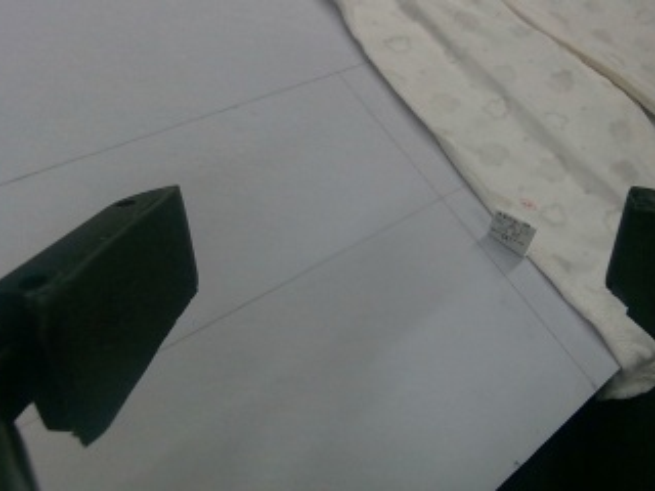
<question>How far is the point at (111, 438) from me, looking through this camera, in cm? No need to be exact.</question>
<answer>15 centimeters</answer>
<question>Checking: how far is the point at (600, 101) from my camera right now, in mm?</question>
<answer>248 millimeters</answer>
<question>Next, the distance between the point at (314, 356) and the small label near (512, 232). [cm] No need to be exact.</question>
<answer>10 centimeters</answer>
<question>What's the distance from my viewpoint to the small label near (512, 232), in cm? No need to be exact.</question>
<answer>19 centimeters</answer>
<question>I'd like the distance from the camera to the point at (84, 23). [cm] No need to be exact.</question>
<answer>24 centimeters</answer>
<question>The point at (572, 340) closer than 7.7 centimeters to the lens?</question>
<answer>No</answer>
